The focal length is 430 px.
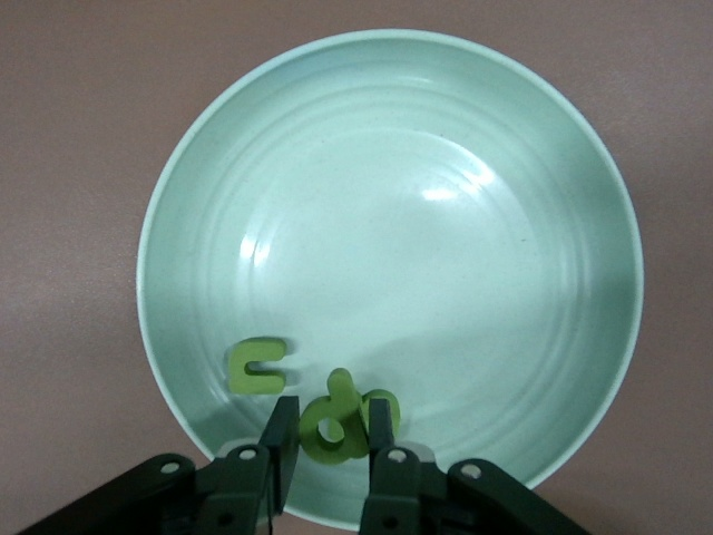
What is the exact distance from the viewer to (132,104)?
7.42 inches

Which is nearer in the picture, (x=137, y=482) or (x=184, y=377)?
(x=137, y=482)

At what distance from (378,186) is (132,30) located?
12.6 centimetres

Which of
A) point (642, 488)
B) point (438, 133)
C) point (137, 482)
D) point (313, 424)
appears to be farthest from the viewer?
point (642, 488)

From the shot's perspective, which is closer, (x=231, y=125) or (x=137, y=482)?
(x=137, y=482)

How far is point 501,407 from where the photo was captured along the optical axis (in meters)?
0.19

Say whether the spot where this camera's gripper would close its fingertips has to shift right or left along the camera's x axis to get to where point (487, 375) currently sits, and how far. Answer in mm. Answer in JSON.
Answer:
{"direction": "right", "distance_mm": 68}

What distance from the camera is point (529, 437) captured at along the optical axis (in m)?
0.18

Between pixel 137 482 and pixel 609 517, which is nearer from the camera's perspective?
pixel 137 482

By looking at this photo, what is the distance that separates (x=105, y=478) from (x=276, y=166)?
169mm

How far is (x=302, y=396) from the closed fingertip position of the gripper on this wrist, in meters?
0.04

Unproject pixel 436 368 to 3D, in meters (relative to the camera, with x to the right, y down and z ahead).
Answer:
(0.034, 0.043, 0.195)

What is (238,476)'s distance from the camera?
0.11 metres

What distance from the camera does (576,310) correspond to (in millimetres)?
185

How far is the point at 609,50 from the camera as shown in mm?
185

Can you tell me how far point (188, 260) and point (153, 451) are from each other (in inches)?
3.83

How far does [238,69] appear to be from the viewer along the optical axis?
0.19 m

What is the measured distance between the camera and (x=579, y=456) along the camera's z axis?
0.20 meters

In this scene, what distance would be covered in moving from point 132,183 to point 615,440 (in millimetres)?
252

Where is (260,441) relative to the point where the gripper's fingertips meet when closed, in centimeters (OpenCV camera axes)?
(-2.0, -1.1, -3.4)

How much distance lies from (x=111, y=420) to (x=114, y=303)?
56 mm

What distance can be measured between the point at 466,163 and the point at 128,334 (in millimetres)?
171

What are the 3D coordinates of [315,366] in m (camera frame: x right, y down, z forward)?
(-0.020, 0.042, 0.194)

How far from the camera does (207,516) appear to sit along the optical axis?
9.0cm

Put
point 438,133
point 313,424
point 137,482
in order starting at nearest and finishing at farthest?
point 137,482
point 313,424
point 438,133

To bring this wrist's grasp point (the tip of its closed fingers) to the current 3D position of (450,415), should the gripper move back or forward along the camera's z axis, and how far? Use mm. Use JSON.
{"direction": "forward", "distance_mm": 31}

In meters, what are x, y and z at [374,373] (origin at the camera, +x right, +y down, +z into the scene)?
(0.007, 0.046, 0.195)
